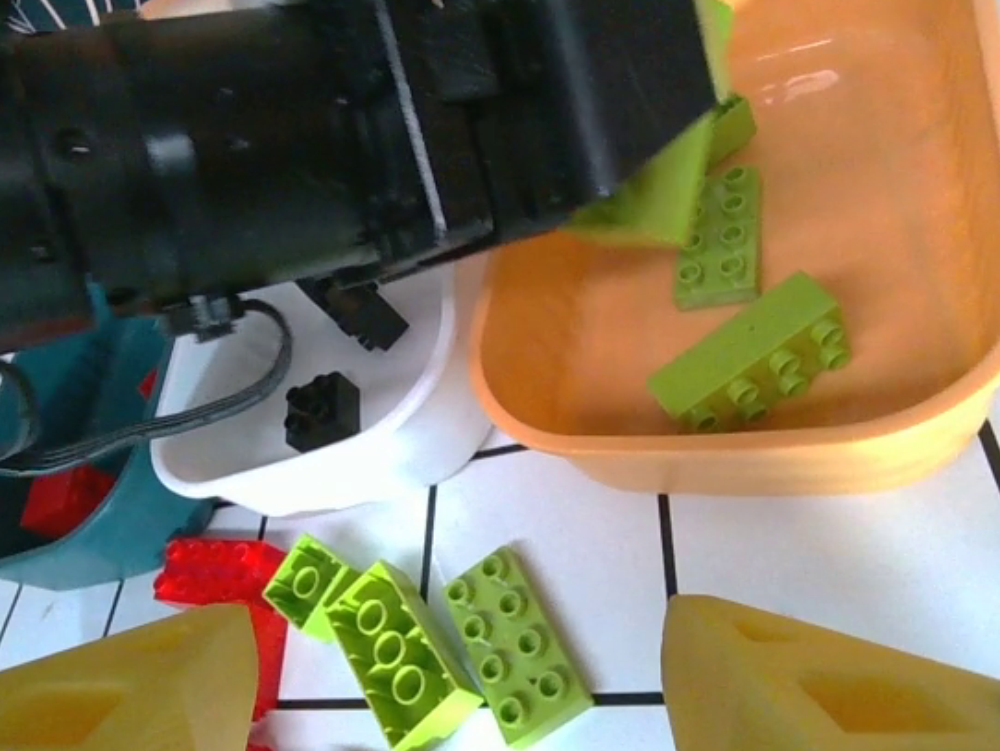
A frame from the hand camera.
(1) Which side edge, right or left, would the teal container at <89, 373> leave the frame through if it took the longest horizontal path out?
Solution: Right.
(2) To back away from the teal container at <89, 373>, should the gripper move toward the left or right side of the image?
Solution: Right.
